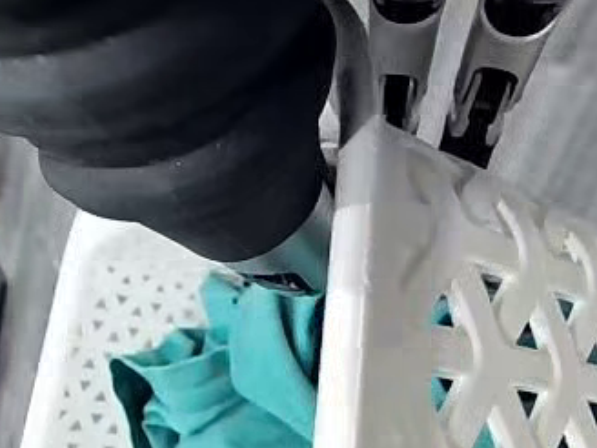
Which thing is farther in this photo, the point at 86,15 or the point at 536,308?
the point at 536,308

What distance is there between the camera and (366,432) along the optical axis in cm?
7.8

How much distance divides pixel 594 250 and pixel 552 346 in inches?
1.10

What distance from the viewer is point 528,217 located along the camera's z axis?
11.5cm

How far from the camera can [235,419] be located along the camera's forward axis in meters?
0.198

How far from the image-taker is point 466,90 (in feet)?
0.453

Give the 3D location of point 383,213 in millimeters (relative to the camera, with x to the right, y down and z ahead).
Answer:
(13, -1, 85)

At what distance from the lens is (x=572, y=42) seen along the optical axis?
69.3 cm

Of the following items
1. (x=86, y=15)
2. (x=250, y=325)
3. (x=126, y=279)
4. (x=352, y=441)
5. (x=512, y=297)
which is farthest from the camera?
(x=126, y=279)

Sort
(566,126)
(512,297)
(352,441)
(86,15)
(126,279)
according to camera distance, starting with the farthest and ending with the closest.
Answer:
(566,126) → (126,279) → (512,297) → (352,441) → (86,15)

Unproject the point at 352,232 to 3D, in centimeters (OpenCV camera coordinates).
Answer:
(0.8, 0.1, 8.3)

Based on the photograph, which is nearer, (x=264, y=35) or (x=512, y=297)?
(x=264, y=35)

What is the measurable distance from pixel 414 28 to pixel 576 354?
7.9 centimetres

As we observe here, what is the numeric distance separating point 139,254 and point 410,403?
181 millimetres

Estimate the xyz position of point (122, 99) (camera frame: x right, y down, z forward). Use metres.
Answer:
(-0.017, -0.012, 0.055)

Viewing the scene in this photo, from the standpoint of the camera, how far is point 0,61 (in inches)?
2.15

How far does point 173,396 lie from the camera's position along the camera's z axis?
207mm

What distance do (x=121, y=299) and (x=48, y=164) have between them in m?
0.182

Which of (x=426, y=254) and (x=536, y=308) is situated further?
(x=536, y=308)

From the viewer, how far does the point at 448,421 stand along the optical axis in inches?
3.49

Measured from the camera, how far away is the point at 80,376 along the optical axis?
23.4cm

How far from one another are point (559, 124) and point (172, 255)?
0.608m
